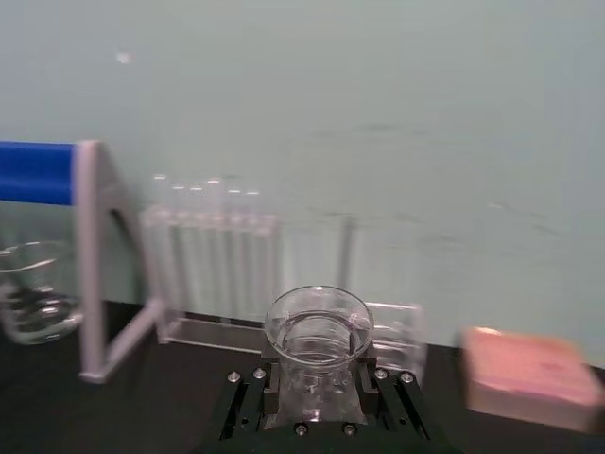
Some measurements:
From where the picture was taken, the spot at (405,103) is about 39.8 cm away.
A string stretched from the spot at (483,274) to the spot at (552,390) would measure 13.7 cm.
From the lens, the spot at (55,170) is about 41.3 cm away.
The z-distance from the camera to the spot at (500,68) is 36.8 cm.
With the spot at (501,399) set to zero depth, the spot at (483,274) sits at 6.6 cm.
